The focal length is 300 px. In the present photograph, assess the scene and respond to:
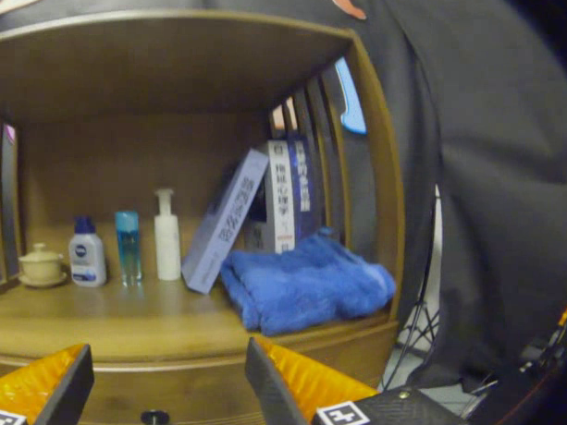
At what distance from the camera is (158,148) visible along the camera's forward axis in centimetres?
54.0

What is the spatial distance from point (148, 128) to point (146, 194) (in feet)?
0.502

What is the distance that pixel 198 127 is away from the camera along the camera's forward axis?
22.55 inches

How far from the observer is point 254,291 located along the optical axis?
0.287 metres

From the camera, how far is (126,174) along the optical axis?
51.3cm

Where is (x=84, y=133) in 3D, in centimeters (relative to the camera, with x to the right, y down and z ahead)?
(-37.0, -18.9, 47.9)

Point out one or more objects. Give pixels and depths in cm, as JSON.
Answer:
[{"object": "lidded cup", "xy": [41, 265], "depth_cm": 35.7}, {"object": "teal bottle", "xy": [128, 247], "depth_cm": 44.6}, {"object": "small blue-capped bottle", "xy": [85, 253], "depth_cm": 40.2}, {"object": "folded blue towel", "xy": [306, 281], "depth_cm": 29.8}, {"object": "white pump bottle", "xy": [166, 236], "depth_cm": 49.4}, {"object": "closed drawer", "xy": [163, 405], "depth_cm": 20.9}]

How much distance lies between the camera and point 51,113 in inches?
15.53

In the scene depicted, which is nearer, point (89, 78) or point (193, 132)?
point (89, 78)

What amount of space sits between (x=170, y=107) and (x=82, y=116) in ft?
0.567

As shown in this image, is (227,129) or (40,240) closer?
(40,240)

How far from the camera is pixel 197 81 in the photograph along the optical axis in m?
0.420

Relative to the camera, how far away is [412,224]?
0.906m

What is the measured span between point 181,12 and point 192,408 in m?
0.461

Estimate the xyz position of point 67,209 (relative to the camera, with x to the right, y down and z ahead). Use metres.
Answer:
(-0.397, -0.013, 0.463)

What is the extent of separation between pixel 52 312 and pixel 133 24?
1.350 ft

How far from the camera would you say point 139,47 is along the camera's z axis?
0.937 ft
